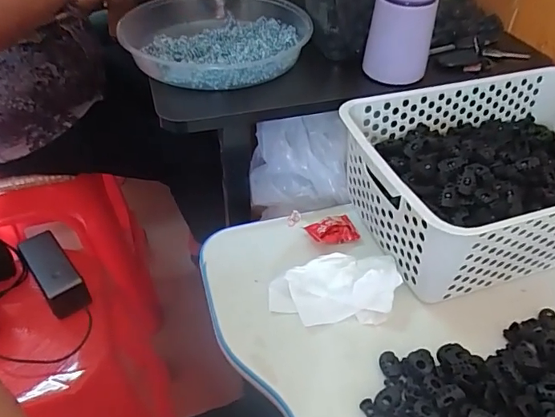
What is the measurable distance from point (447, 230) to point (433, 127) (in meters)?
0.226

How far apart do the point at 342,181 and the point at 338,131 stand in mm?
61

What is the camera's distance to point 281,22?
646mm

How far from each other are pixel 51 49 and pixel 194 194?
356 millimetres

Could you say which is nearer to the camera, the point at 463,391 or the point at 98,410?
the point at 463,391

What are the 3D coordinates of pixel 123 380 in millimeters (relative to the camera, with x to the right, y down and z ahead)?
(-237, 264, 721)

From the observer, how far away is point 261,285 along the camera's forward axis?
46.0 centimetres

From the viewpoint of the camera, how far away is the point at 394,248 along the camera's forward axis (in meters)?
0.451

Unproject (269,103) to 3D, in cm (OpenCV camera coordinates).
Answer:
(-0.9, -11.7, 52.3)

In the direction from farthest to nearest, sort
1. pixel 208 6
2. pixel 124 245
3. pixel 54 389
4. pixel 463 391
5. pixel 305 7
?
1. pixel 124 245
2. pixel 208 6
3. pixel 305 7
4. pixel 54 389
5. pixel 463 391

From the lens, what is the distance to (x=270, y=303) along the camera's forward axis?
1.441ft

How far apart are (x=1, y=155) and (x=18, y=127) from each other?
0.065 metres

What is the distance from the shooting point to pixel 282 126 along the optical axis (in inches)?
22.14

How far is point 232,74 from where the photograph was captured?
53.0cm

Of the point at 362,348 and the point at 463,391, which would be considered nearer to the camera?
the point at 463,391

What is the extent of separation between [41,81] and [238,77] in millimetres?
427

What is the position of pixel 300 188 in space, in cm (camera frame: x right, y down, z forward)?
(2.8, -2.4, 58.3)

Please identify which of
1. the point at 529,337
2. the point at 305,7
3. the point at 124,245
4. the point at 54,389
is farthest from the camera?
the point at 124,245

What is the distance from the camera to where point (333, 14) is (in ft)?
1.909

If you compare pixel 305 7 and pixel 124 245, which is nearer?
pixel 305 7

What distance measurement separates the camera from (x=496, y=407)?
0.337 meters

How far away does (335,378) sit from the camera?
0.387m

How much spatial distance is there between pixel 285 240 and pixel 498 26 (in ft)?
1.430
